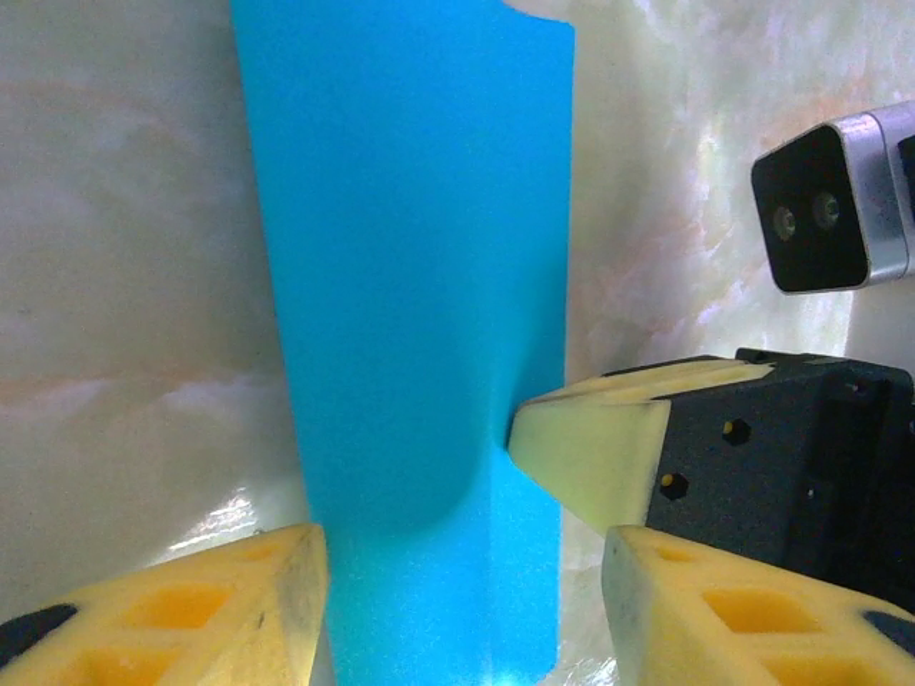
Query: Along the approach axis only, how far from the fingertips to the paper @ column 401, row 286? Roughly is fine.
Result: 4 cm
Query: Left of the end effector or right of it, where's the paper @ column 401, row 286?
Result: Left
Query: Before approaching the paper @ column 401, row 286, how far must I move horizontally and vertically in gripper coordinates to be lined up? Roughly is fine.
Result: 1 cm to the left, 3 cm up
